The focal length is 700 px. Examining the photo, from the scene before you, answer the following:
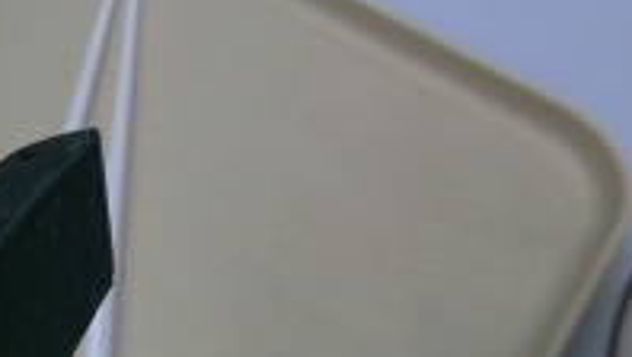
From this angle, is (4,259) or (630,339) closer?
(4,259)

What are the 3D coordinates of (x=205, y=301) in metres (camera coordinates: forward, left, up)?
(0.182, 0.028, -0.031)

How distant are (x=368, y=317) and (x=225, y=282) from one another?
0.039 metres

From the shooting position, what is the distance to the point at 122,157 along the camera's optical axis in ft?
0.688

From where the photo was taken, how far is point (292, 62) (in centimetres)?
24.1

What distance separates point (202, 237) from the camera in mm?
194

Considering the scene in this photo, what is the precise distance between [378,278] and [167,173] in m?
0.069

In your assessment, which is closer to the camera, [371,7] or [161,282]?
[161,282]

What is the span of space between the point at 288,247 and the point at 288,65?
7.5 centimetres

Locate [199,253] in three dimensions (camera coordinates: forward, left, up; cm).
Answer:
(19.1, 3.1, -2.0)

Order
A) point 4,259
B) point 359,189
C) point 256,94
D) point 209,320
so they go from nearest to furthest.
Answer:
point 4,259 < point 209,320 < point 359,189 < point 256,94

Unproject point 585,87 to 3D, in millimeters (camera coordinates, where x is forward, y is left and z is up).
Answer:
(245, -97, 33)

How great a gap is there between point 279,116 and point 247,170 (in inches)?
0.97

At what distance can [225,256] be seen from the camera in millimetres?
190

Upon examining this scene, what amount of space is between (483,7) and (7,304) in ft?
0.778

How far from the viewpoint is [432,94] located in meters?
0.235

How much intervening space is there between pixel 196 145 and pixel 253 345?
68mm

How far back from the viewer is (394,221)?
7.91 inches

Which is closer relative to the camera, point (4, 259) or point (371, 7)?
point (4, 259)

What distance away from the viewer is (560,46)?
25.9 centimetres

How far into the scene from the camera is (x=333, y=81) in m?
0.237

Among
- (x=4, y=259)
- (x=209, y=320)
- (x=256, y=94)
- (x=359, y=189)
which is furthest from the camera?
(x=256, y=94)

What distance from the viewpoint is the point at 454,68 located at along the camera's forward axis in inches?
9.30
